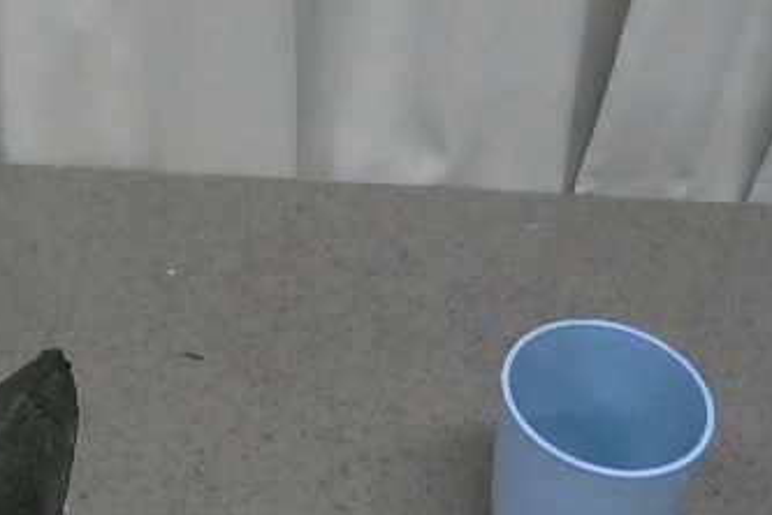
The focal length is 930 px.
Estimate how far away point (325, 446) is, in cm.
44.9
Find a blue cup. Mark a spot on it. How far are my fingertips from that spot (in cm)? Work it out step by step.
Where the fingertips would meet: pixel (451, 411), depth ~ 10.2 cm
Blue cup: pixel (606, 428), depth ~ 39.2 cm
Forward = object depth - fingertip depth = 39.2 - 10.2 = 29.0 cm
Right of the fingertips ~ 9.1 cm
Down from the fingertips ~ 6.8 cm
Straight-line distance = sqrt(forward**2 + right**2 + down**2) = sqrt(29.0**2 + 9.1**2 + 6.8**2) = 31.1 cm
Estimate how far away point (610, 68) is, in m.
0.61
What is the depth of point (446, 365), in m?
0.50
